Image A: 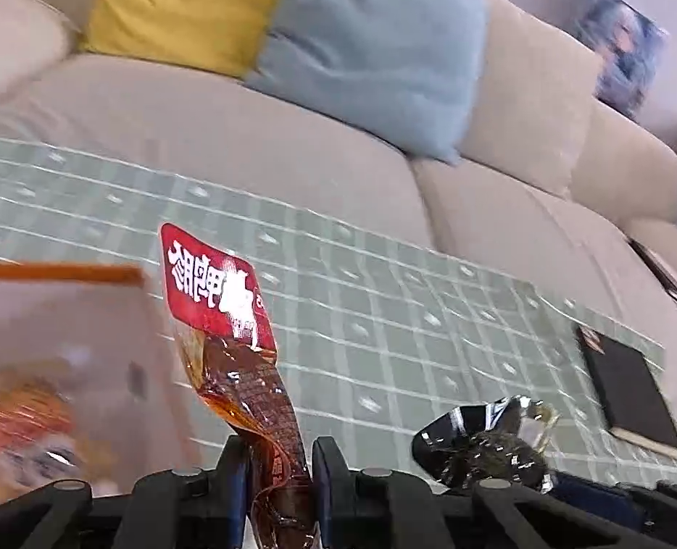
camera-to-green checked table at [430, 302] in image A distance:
648 mm
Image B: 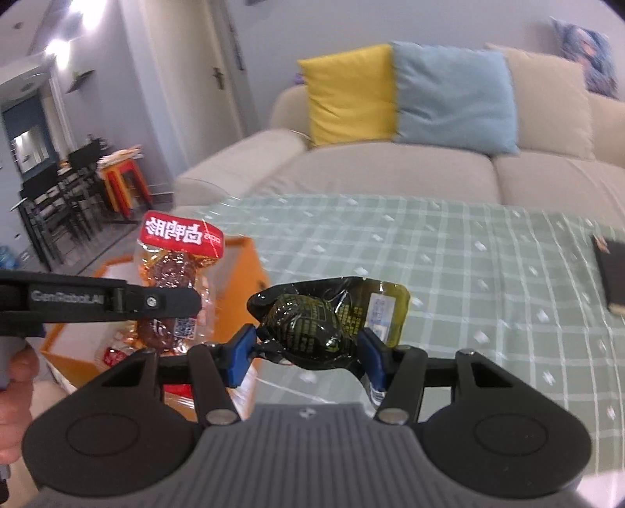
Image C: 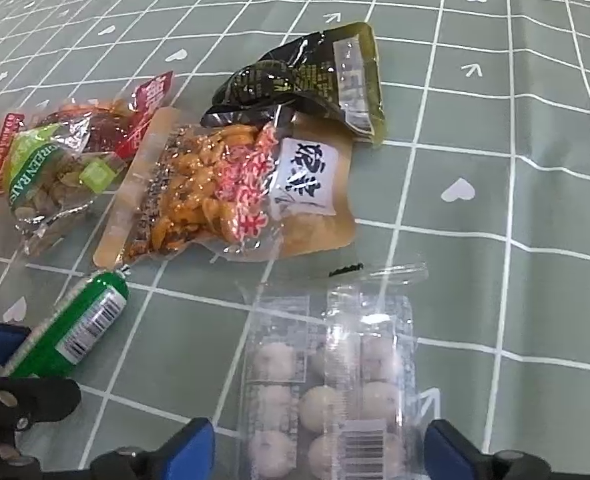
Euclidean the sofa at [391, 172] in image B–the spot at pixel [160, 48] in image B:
2410 mm
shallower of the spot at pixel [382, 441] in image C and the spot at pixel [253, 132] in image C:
the spot at pixel [382, 441] in image C
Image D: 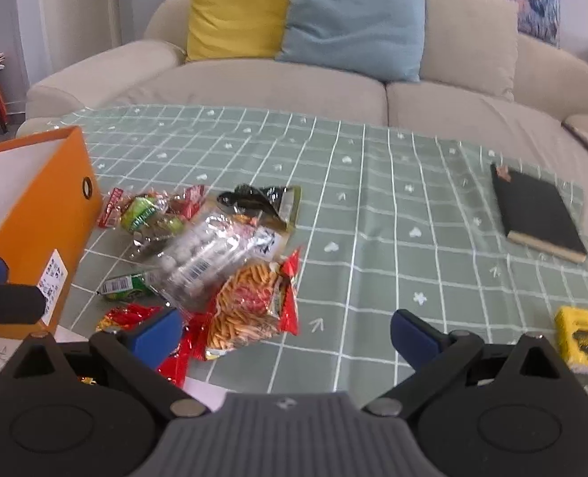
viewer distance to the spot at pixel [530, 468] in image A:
185 mm
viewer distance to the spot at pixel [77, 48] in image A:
1008 mm
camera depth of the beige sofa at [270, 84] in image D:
764 mm
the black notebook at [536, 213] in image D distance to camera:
403 mm
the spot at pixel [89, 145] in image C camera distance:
238 mm
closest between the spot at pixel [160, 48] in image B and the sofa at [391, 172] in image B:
the sofa at [391, 172] in image B
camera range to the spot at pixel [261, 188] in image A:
716 mm
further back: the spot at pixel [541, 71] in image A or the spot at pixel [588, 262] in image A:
the spot at pixel [541, 71] in image A
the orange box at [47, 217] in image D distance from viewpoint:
253 mm
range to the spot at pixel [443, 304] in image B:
369 mm
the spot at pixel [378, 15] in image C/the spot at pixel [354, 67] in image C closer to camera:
the spot at pixel [354, 67] in image C
